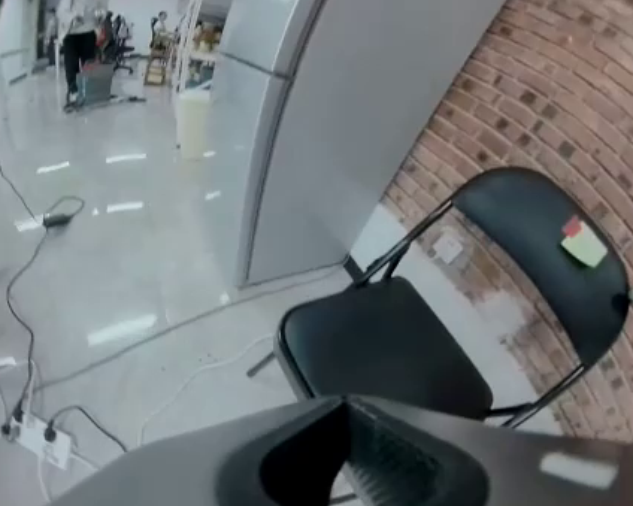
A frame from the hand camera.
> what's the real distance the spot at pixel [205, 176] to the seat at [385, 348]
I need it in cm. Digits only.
87.9
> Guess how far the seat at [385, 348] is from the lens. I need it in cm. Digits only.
36.6
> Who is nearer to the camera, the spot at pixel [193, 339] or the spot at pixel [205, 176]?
spot at pixel [193, 339]
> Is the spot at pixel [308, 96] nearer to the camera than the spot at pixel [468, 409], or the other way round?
spot at pixel [468, 409]
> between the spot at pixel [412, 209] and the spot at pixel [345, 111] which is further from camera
spot at pixel [412, 209]
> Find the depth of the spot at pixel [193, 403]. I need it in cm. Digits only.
50.0
